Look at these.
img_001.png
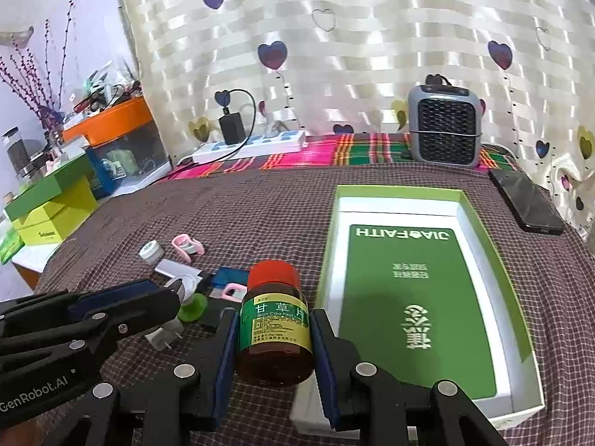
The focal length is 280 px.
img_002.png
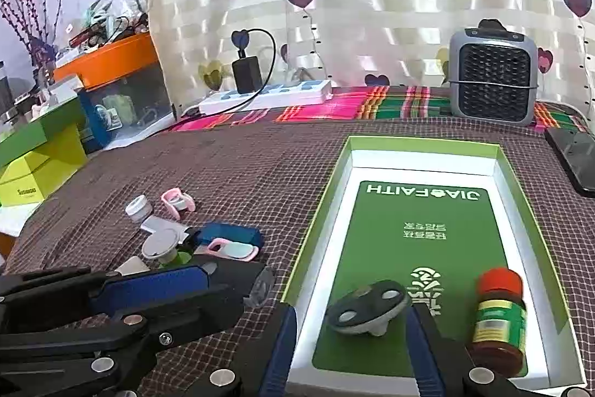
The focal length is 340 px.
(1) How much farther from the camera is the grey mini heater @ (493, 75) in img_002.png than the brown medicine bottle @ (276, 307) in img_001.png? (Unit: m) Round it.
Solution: 0.26 m.
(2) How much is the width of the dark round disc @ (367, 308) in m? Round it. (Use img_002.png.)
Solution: 0.03 m.
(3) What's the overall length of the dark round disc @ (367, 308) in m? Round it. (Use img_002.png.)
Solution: 0.04 m.
